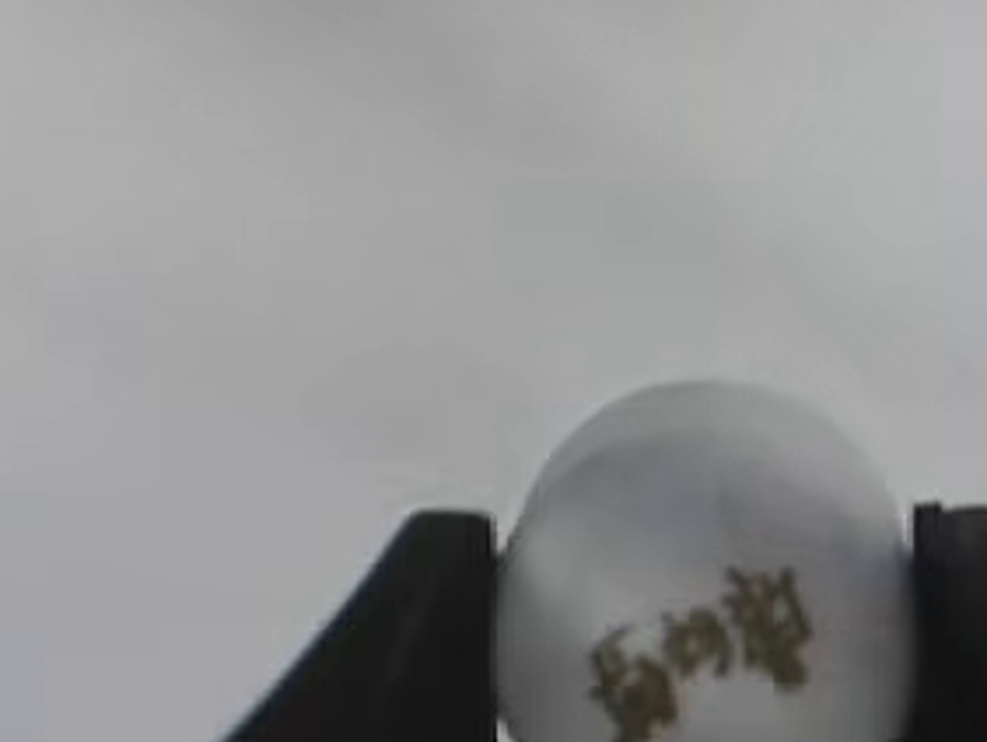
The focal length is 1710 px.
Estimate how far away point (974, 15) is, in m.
0.385
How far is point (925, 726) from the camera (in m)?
0.109
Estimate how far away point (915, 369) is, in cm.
39.2
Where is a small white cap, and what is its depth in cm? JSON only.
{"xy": [705, 680], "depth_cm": 9.7}
